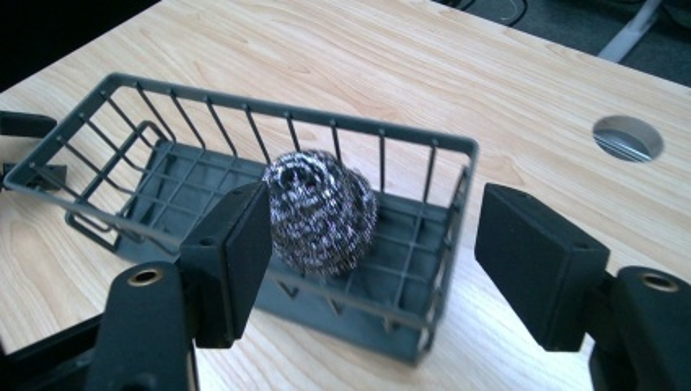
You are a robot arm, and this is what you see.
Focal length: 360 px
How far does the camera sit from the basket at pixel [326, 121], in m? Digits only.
0.190
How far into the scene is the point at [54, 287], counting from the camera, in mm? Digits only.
263
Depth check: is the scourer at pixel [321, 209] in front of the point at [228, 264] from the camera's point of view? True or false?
False
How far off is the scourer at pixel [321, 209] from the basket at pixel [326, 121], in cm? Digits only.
5.4
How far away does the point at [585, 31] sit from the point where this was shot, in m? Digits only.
1.455
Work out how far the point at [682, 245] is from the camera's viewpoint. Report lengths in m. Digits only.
0.235
